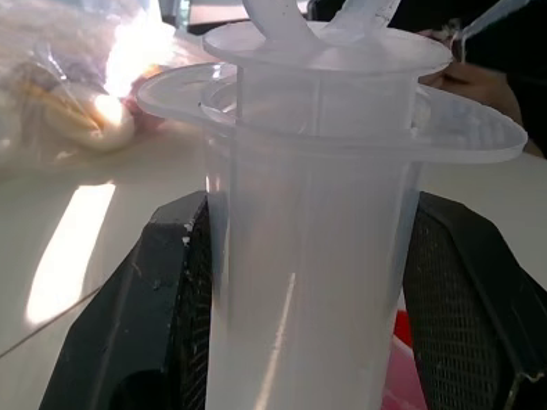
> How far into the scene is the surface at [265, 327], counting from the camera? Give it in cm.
9.7 cm
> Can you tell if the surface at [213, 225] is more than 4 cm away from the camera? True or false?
True
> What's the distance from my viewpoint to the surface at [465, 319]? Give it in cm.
7.0 cm
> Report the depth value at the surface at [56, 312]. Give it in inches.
13.1 in
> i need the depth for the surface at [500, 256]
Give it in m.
0.075 m
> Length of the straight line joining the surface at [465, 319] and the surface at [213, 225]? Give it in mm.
44 mm
